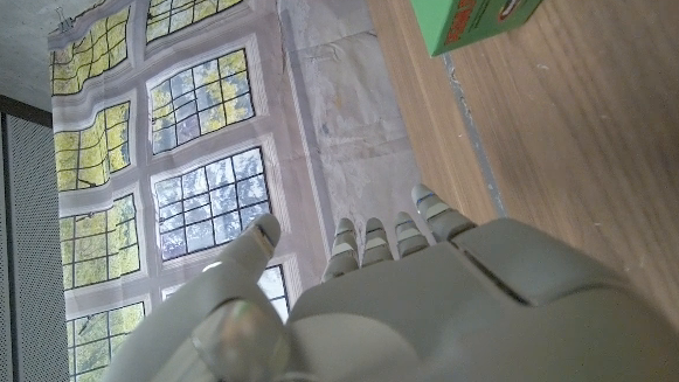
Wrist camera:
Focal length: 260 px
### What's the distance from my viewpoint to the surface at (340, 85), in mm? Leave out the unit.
554

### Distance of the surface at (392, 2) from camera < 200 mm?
No

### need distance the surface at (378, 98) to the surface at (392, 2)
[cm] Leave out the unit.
16.5

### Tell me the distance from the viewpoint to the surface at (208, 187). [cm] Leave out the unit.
57.8

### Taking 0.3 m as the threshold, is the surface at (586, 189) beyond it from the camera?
No

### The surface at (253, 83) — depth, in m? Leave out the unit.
0.589

